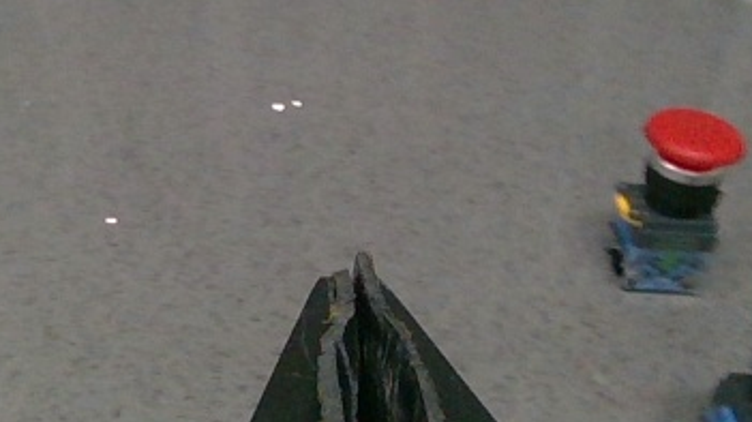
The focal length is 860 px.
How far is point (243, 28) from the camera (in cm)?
61.6
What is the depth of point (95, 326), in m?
0.352
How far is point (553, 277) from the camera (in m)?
0.379
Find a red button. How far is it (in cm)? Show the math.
Location: (688, 138)
Edge pixels: (649, 136), (745, 146)
Size in the image = √((745 − 649)² + (146 − 136)²) = 97 px
Real size ≈ 3.6 cm
Distance = focal length × real size ÷ size in the image = 860 × 3.6 ÷ 97 = 31.9 cm
